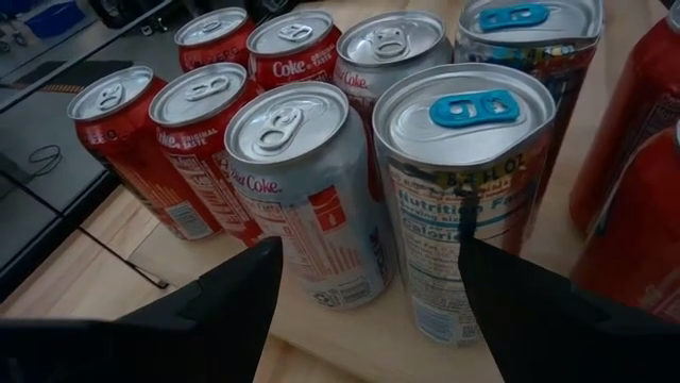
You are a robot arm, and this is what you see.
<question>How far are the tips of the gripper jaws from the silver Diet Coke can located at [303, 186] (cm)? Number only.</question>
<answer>4.2</answer>
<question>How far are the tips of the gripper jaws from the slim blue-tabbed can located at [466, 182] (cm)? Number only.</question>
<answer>3.6</answer>
